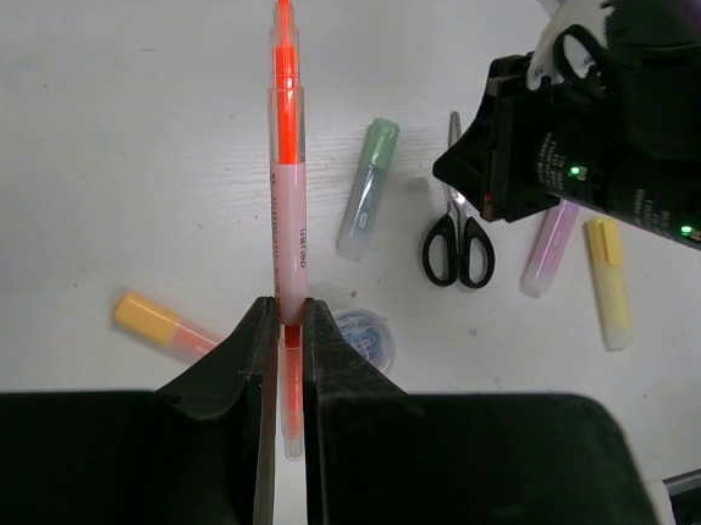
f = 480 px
Looking at this photo directly, which side of the picture is the scissors on, right or left?
right
Would turning the camera left swing it away from or toward the scissors?
away from
If the pink highlighter at pixel 561,217 slides right in the image, does the sideways gap between it and the green highlighter at pixel 381,133 get smaller?
no
